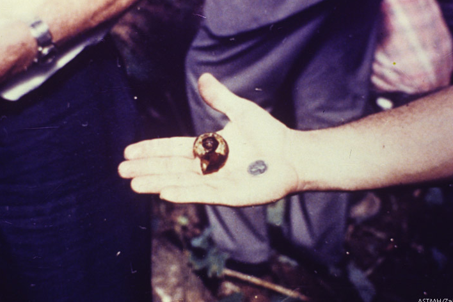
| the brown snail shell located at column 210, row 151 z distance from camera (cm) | 39.5 |
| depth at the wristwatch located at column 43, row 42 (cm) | 36.7 |
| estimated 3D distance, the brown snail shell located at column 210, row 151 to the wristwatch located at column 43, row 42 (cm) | 21.8 |
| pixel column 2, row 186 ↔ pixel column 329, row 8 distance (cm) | 42.5 |
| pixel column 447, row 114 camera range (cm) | 39.8 |
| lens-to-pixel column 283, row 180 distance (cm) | 39.8 |
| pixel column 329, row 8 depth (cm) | 38.2 |
